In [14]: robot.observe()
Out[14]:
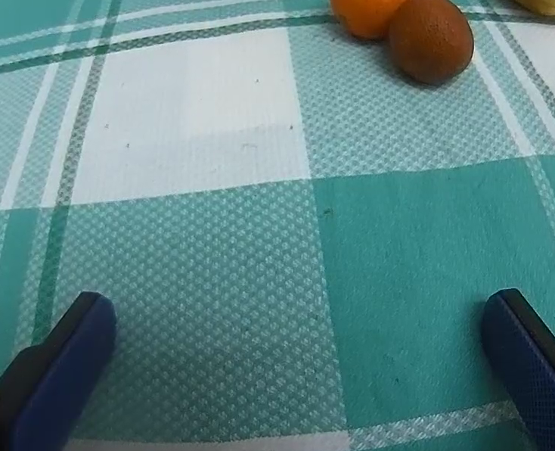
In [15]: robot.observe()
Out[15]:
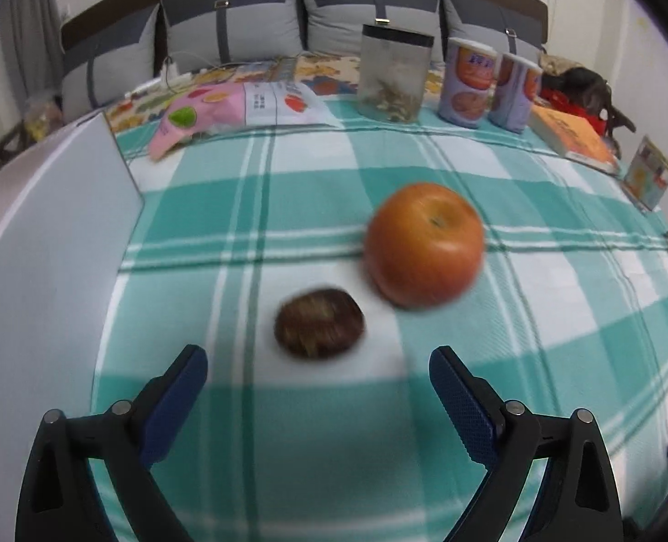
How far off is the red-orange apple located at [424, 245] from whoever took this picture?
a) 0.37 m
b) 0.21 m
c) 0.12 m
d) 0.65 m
c

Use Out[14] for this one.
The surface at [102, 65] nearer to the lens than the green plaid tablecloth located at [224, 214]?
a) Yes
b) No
b

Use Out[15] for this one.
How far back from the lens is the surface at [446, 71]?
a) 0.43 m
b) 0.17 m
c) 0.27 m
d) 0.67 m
c

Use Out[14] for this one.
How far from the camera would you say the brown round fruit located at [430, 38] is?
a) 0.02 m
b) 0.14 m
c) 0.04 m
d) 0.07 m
b

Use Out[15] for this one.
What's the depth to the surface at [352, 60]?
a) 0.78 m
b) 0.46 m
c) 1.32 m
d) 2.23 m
a

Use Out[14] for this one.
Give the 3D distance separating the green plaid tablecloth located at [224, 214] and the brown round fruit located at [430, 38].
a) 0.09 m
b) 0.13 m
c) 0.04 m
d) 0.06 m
a

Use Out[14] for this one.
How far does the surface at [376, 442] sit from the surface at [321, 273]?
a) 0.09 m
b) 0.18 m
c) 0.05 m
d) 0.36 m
c

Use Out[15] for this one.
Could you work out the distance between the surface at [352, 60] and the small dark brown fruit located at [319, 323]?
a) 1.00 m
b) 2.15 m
a

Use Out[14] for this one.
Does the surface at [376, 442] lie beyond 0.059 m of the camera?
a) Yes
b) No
a

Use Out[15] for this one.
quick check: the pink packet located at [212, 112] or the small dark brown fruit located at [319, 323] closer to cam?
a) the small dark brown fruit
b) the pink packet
a

